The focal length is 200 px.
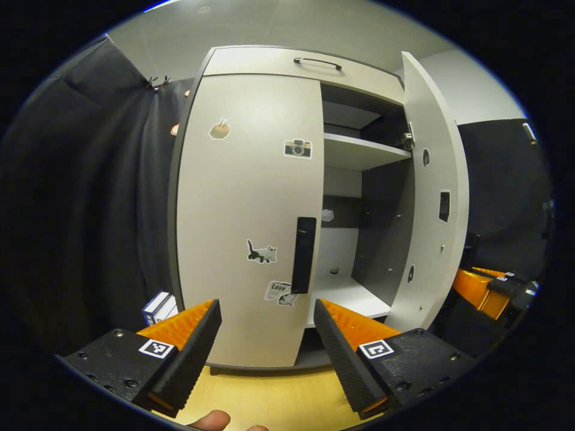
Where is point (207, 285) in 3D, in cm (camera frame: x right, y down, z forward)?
(-14.3, 14.5, 30.6)

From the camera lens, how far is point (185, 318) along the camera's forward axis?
0.097 metres

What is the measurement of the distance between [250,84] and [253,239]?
33.5cm

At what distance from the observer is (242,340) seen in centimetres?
32.7

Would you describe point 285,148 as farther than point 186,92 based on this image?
No

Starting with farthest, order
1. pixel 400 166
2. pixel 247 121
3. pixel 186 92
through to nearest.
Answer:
pixel 186 92 > pixel 400 166 > pixel 247 121

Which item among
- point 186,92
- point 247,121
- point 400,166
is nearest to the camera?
point 247,121

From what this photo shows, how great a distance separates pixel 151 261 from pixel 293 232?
29.08 inches

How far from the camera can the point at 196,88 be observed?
271 mm

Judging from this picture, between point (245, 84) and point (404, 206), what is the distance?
0.474 metres

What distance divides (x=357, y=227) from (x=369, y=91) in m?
0.500

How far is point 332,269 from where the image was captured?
2.181 feet

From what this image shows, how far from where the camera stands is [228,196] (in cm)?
29.9

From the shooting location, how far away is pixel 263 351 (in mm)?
336

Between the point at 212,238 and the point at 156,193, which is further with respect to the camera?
the point at 156,193

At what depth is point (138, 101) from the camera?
1.758ft

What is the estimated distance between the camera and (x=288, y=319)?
333mm

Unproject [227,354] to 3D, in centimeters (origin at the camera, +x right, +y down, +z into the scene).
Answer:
(-13.3, 38.1, 32.7)

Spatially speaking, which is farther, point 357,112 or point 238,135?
point 357,112

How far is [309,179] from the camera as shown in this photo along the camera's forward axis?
0.313 metres

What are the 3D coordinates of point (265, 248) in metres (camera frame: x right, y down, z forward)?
(-0.037, 0.062, 0.314)

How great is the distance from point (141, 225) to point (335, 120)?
2.972 ft

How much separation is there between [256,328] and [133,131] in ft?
3.182
